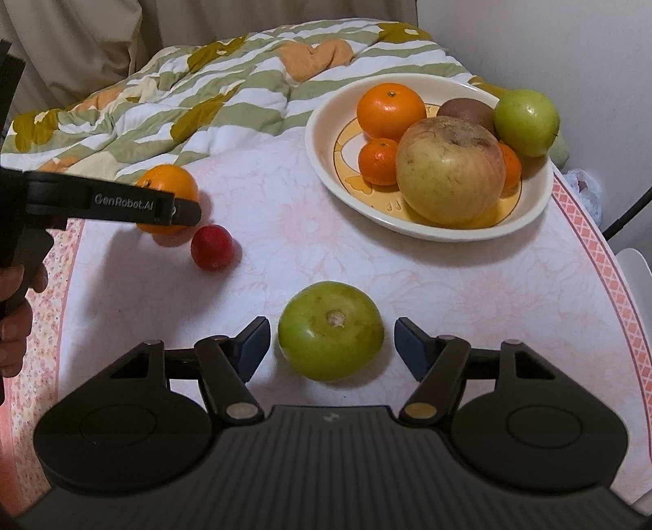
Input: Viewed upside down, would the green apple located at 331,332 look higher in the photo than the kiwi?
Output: yes
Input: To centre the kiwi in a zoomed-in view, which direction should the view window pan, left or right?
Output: right
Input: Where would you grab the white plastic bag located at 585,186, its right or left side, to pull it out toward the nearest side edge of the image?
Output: right
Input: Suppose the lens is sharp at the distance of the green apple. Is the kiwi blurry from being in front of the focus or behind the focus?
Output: behind the focus
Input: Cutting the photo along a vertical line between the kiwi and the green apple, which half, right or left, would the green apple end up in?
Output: left
